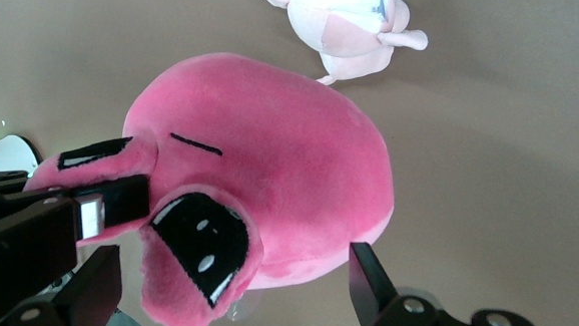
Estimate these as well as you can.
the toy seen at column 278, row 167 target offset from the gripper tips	right 2 cm, up 3 cm, forward 3 cm
